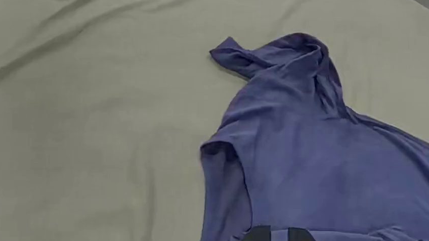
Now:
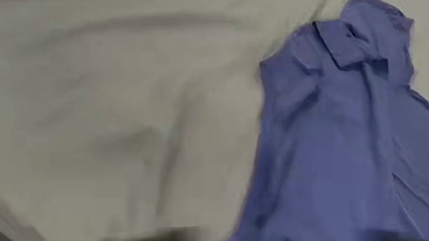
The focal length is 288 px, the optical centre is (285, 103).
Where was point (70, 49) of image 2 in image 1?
[61, 130]
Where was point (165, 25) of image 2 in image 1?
[139, 100]
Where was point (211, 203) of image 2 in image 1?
out of view
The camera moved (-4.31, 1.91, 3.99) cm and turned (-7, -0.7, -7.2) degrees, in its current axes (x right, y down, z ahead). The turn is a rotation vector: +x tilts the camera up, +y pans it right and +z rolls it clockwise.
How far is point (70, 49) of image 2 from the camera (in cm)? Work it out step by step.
In image 1: (61, 130)
Lens distortion: too large to triangulate
Estimated depth: about 22.3 cm
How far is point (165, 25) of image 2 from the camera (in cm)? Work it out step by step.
In image 1: (139, 100)
Lens distortion: too large to triangulate
Estimated depth: about 29.0 cm
